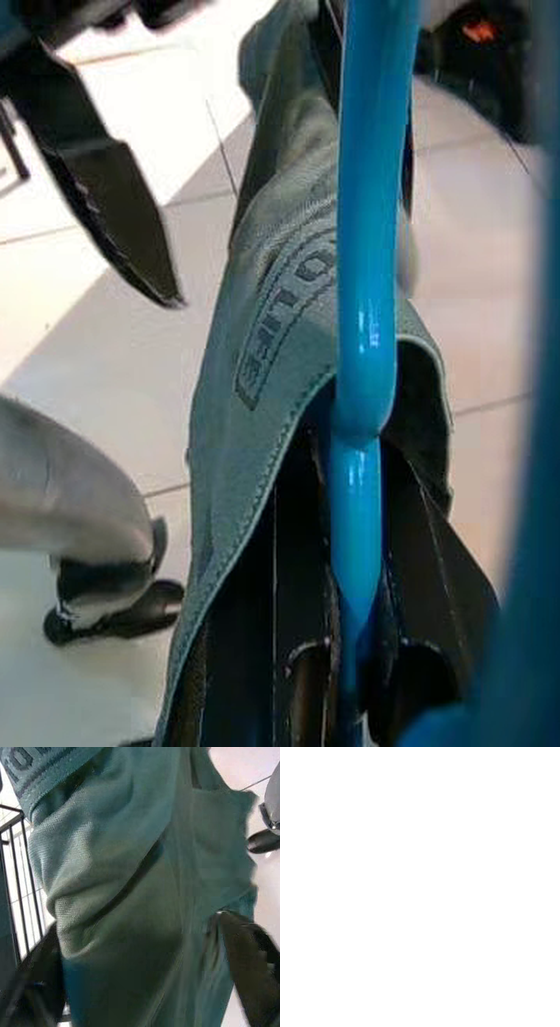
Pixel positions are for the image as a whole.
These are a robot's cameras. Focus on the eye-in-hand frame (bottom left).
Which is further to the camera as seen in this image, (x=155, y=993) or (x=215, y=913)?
(x=215, y=913)

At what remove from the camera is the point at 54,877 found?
0.074 meters

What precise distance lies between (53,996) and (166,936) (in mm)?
44

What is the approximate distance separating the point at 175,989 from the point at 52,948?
52 mm

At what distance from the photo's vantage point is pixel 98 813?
76 millimetres

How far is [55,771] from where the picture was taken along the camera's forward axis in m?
0.074

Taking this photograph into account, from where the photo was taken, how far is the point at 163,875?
3.64 inches

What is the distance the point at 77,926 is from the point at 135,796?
0.051 m

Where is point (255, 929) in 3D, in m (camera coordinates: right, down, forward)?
(0.041, 0.015, 0.087)

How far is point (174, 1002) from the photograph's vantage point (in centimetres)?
9.7

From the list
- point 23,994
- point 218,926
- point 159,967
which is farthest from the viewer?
point 218,926

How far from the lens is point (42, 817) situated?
0.251ft

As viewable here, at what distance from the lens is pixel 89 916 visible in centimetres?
7.1

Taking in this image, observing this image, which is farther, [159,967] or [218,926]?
[218,926]

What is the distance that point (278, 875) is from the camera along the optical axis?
0.649m

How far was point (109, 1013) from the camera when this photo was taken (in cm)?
7.3

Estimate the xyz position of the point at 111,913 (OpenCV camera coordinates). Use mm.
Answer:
(-9, 8, 76)

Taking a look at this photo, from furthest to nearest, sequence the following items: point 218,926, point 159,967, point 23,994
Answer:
point 218,926, point 159,967, point 23,994

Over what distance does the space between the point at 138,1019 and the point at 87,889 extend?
0.151 ft

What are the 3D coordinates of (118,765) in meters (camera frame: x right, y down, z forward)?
(-0.008, -0.043, 0.083)

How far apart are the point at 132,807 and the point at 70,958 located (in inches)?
2.20

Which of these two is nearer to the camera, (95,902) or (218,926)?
(95,902)
